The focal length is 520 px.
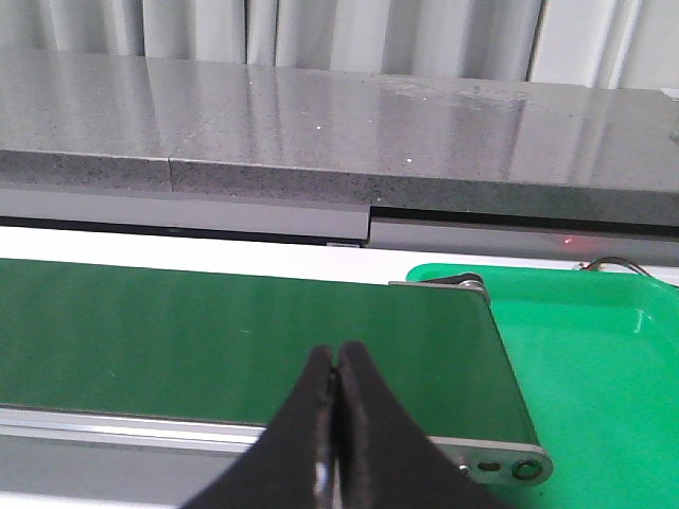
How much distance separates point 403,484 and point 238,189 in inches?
20.85

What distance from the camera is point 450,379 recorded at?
12.59 inches

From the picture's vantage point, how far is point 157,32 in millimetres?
1088

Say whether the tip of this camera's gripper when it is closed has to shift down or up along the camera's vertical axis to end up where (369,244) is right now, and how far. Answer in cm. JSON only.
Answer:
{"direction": "up", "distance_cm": 2.9}

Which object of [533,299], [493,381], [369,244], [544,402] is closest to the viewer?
[493,381]

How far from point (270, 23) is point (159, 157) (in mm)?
606

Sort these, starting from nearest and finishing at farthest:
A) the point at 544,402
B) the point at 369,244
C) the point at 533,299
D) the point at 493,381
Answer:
the point at 493,381 → the point at 544,402 → the point at 533,299 → the point at 369,244

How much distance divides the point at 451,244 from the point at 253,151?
254mm

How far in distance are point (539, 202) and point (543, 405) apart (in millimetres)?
241

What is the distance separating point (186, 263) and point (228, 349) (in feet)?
0.812

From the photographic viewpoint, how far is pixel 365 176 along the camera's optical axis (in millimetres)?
561

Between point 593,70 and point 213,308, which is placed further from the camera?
point 593,70

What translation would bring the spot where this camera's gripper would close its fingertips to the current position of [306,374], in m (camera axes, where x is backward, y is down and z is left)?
(0.021, -0.008, 0.008)

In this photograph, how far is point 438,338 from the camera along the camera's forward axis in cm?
35.4

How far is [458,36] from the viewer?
1.061 meters

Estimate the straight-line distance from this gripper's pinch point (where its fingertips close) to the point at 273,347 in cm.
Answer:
22.9

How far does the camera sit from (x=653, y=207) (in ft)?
1.839

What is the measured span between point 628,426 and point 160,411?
1.069 ft

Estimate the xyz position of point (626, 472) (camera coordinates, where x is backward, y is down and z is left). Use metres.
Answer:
(-0.347, 0.152, -0.192)

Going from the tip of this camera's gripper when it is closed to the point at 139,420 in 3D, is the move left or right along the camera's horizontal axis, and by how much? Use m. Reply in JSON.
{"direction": "left", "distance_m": 0.109}

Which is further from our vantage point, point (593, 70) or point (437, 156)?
point (593, 70)

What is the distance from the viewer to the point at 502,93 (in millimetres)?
967

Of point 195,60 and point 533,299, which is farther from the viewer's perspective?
point 195,60

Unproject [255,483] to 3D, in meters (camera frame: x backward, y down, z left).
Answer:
(-0.065, 0.030, 0.010)

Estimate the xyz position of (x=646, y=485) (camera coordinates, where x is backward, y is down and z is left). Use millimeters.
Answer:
(-339, 157, -200)

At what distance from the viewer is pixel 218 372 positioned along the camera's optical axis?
315mm

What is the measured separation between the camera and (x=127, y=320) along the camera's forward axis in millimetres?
354
